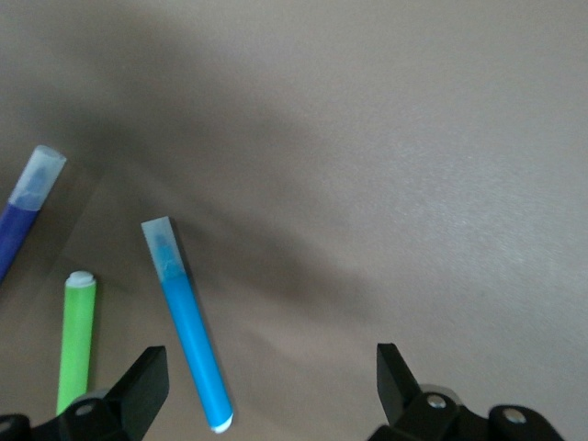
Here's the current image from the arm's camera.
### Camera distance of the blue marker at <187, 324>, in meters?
Approximately 0.200 m.

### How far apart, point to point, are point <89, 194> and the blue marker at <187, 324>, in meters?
Approximately 0.095 m.

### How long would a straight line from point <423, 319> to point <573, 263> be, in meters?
Approximately 0.087 m.

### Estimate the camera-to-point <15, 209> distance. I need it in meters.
Approximately 0.197 m.

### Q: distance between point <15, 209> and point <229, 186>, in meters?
Approximately 0.120 m.

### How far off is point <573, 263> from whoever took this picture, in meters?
Approximately 0.193 m.

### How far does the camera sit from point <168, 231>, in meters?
Approximately 0.200 m.

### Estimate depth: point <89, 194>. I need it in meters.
Approximately 0.205 m.

